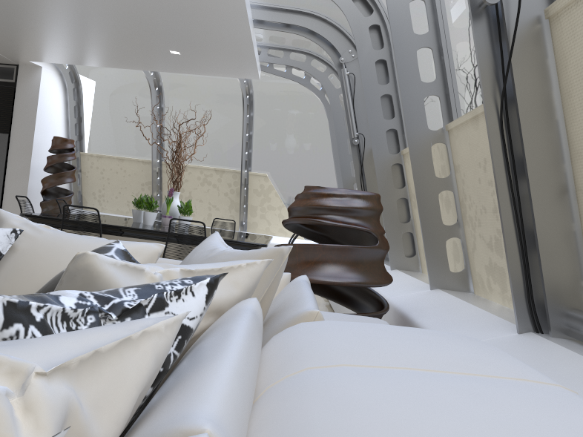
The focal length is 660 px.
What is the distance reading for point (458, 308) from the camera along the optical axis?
10.8 ft

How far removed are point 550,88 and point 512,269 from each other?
2.26 ft

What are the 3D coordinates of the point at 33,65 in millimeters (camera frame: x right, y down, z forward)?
(-4019, -2381, 10380)

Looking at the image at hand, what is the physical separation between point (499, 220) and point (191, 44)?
5.32 meters

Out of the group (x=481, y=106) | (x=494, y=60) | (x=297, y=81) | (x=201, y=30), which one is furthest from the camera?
(x=297, y=81)

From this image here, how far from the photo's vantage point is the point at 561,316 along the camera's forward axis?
2435 mm

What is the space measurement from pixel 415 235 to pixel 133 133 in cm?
693

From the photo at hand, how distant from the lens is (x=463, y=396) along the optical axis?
0.82 metres

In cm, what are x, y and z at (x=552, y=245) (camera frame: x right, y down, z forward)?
(97, 10, 243)

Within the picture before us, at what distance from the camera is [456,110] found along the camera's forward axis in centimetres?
400

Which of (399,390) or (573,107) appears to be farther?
(573,107)

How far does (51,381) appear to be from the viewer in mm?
589

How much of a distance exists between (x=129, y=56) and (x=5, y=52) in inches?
85.7

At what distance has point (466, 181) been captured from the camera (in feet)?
12.4

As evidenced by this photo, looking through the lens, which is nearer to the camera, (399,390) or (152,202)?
(399,390)

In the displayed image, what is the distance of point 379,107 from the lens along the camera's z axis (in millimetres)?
5588

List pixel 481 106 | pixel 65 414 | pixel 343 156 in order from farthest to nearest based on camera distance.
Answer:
1. pixel 343 156
2. pixel 481 106
3. pixel 65 414

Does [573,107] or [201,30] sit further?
[201,30]

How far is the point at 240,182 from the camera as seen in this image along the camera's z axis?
34.8ft

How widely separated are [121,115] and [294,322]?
1033 cm

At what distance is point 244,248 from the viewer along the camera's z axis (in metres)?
6.64

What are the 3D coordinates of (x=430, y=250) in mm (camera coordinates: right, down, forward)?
(860, 198, 4053)

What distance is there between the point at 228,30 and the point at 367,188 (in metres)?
2.20
